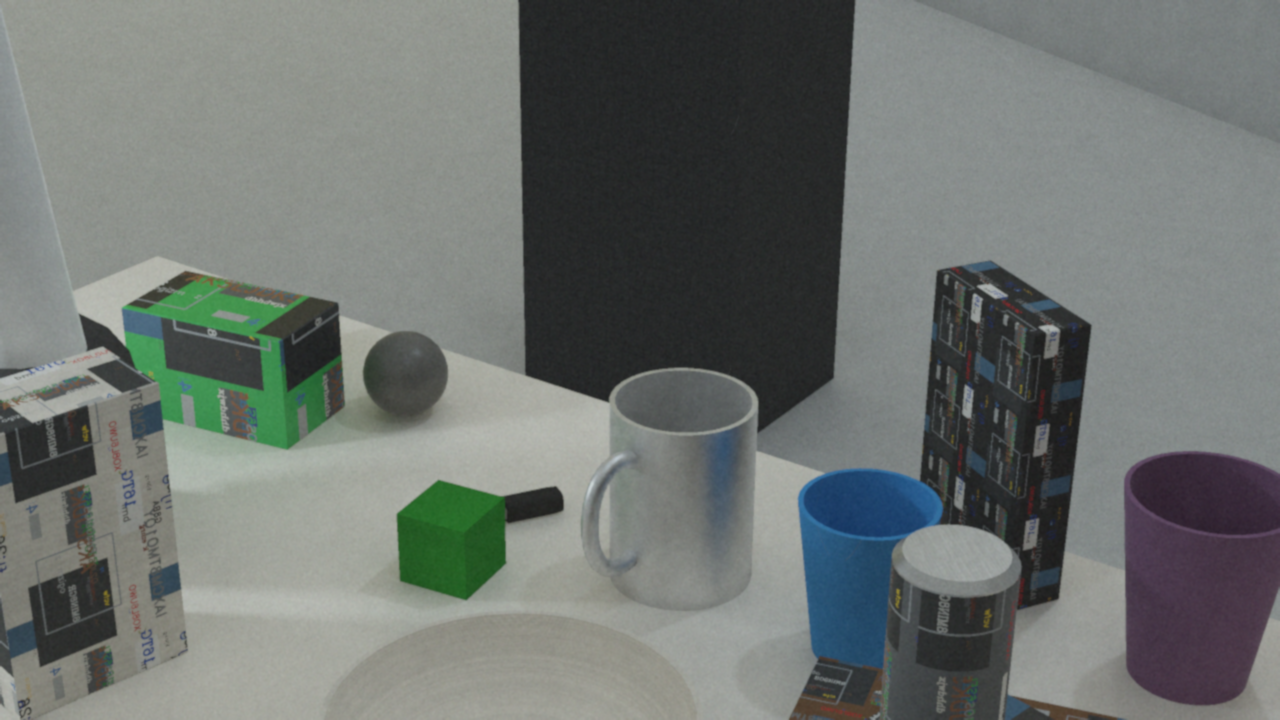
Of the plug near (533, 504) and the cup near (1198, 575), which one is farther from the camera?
The plug.
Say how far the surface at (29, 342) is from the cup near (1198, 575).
Roughly 0.6 m.
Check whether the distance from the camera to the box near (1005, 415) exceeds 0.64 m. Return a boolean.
True
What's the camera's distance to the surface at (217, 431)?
Roughly 1.3 m.
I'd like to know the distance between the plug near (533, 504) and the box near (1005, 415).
Roughly 0.3 m.
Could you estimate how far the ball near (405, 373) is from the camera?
Roughly 1.3 m.
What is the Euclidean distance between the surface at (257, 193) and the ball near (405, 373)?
Roughly 2.7 m.
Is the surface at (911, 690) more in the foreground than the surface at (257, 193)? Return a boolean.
True
